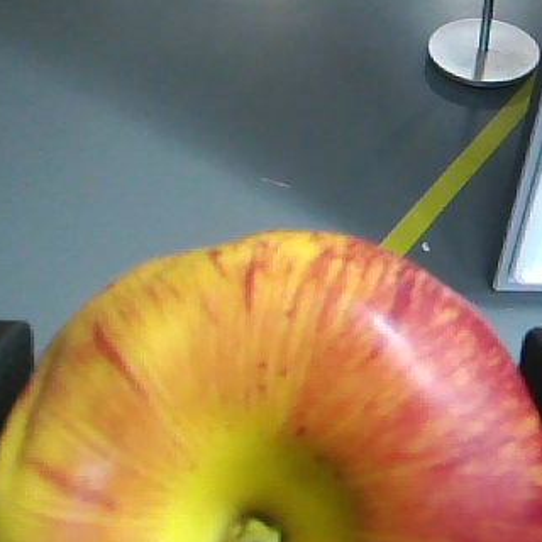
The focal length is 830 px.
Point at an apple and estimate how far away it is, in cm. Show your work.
Position in the image: (276, 422)
Opposite edges: (7, 420), (539, 420)
Size in the image = 539 - 7 = 532 px
Real size ≈ 6.0 cm
Depth = focal length * real size / size in the image = 830 * 6.0 / 532 = 9.4 cm
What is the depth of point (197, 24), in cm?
229.0
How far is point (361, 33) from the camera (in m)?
2.233
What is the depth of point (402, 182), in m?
1.812
